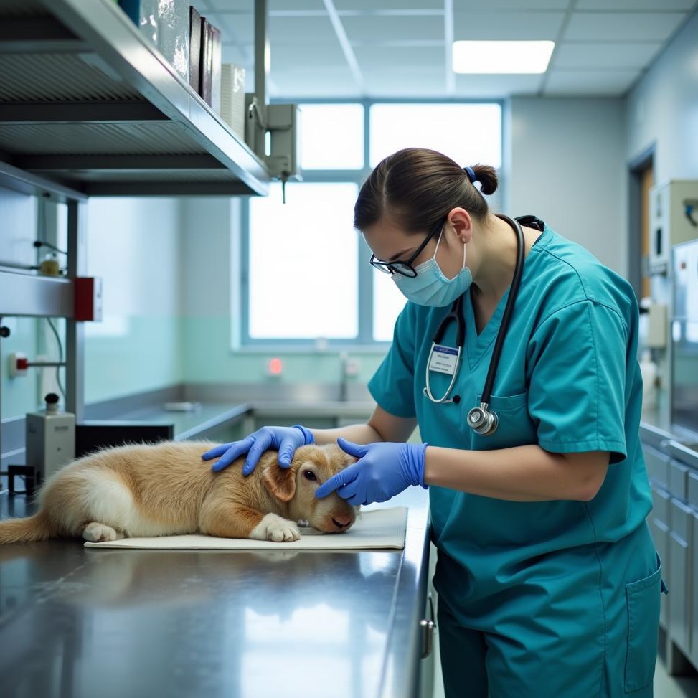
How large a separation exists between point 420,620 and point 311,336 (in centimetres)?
490

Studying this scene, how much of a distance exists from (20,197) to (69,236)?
0.18 metres

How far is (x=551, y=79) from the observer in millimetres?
5108

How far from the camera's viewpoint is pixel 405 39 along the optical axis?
446 cm

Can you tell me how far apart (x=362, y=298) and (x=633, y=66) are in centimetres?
239

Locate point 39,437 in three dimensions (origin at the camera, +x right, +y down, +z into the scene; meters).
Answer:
(-0.80, 0.23, 2.04)

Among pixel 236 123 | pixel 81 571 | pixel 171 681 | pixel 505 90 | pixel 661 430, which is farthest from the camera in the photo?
pixel 505 90

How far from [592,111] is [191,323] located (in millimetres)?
3212

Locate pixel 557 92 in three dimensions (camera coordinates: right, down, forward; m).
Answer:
(1.42, -1.75, 5.40)

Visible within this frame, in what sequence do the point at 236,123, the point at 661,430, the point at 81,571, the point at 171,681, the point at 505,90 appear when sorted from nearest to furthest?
1. the point at 171,681
2. the point at 81,571
3. the point at 236,123
4. the point at 661,430
5. the point at 505,90

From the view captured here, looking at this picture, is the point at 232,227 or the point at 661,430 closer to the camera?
the point at 661,430

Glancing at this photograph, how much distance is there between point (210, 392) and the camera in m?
5.70

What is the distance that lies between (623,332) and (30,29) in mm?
1050

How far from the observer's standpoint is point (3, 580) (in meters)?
1.26

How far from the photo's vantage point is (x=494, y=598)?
1468 mm

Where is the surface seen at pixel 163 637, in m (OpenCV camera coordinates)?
(-0.24, 0.37, 1.02)

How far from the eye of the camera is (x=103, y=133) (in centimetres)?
170

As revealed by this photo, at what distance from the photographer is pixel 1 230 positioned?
2187 millimetres

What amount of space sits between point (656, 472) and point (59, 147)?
8.91 feet

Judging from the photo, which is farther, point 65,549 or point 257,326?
point 257,326

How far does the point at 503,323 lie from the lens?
1461mm

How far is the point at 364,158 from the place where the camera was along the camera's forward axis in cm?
588
